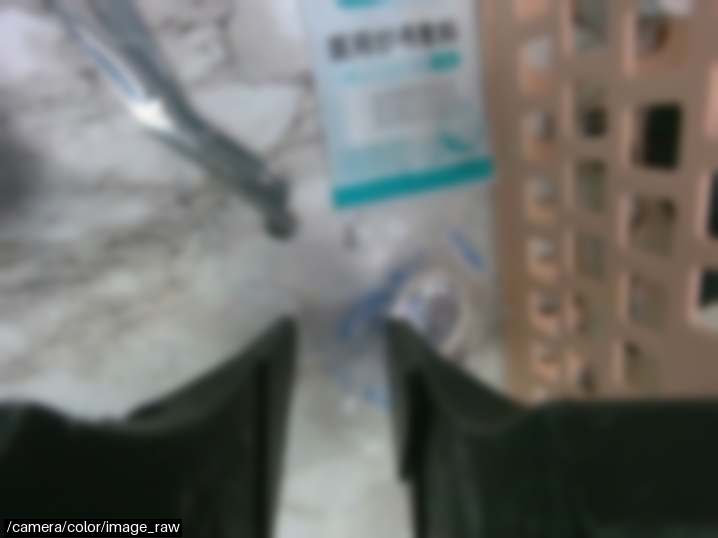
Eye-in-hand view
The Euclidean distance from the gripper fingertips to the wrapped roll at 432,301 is 4.3 cm.
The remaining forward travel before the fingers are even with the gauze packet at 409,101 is 5.7 cm.
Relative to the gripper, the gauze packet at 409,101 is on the right.
